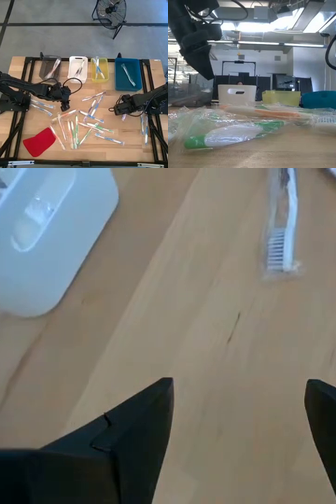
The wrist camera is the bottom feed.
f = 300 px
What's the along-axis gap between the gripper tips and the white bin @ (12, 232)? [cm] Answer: 6.3cm.
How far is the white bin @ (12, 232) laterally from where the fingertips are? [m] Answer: 0.110m to the left.
